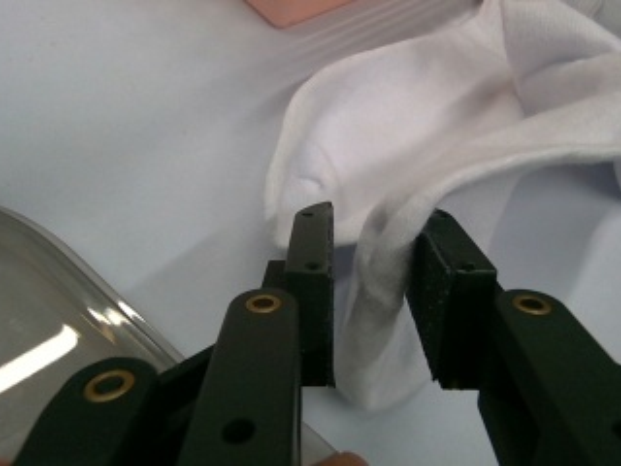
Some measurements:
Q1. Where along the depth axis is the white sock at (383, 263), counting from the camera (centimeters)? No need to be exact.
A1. ~9cm.

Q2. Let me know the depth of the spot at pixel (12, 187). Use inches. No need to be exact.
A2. ~4in.

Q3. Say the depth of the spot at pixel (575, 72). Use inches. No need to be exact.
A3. ~6in.

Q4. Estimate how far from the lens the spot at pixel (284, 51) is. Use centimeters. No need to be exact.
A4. ~17cm.

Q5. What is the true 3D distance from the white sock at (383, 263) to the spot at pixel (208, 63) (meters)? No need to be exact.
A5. ~0.10m.

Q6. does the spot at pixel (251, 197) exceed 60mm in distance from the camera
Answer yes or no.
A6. Yes.

